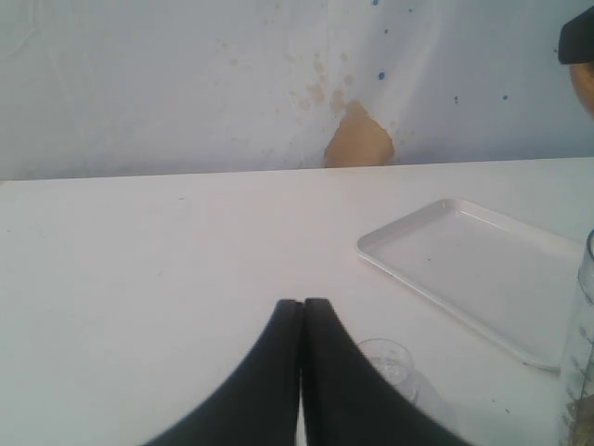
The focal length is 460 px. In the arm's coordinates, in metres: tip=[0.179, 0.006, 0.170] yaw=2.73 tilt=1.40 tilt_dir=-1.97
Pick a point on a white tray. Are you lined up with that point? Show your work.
White tray: at (483, 280)
Going straight down, the gripper lands: below the picture
Gap right in the picture ≈ 0.164 m
Gap up in the picture ≈ 0.256 m
Picture right, in the arm's axes = (cos(yaw), sin(yaw)) = (cos(2.73), sin(2.73)) = (-0.916, 0.400)
Picture up, in the arm's axes = (-sin(yaw), cos(yaw)) = (-0.400, -0.916)
Move = gap right × picture right + gap up × picture up = 0.164 × (-0.916, 0.400) + 0.256 × (-0.400, -0.916) = (-0.253, -0.169) m
New position = tip + move = (0.179, 0.006) + (-0.253, -0.169) = (-0.074, -0.163) m
Distance to move = √((-0.253)² + (-0.169)²) = 0.304 m
Lined up (within 0.02 m)? 0.304 ≥ 0.02, so no
